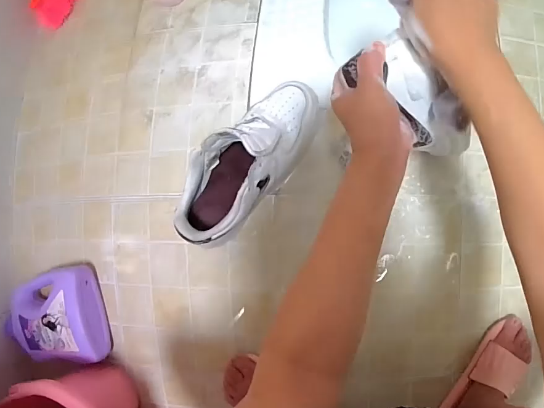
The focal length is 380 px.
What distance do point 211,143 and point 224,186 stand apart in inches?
4.07

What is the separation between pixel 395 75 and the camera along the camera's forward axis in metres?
0.32

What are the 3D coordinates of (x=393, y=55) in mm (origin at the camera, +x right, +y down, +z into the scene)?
(101, -136, 310)

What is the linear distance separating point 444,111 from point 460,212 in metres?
0.30

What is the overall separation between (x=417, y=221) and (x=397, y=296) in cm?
12.2

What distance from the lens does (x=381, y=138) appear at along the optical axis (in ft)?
1.00

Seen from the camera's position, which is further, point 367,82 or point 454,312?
point 454,312

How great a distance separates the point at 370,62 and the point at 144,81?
46.4 centimetres

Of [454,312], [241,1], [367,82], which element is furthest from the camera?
[241,1]

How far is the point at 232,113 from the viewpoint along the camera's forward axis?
608mm

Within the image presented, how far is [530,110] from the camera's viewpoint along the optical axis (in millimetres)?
227

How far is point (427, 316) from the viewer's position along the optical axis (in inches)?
21.21

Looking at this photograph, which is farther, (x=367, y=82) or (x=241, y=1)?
(x=241, y=1)

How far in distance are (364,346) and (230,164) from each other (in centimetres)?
35.1

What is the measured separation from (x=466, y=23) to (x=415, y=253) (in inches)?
15.28

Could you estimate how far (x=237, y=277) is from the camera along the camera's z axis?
0.60 metres

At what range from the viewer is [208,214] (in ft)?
1.83

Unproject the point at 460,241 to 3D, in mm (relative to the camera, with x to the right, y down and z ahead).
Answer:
(298, 58, 544)

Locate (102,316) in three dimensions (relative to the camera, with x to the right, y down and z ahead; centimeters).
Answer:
(-32.4, 18.9, 62.2)

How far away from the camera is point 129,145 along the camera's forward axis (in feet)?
2.09

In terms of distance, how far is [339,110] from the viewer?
13.18 inches

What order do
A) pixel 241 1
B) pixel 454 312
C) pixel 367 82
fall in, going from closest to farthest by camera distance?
pixel 367 82 < pixel 454 312 < pixel 241 1
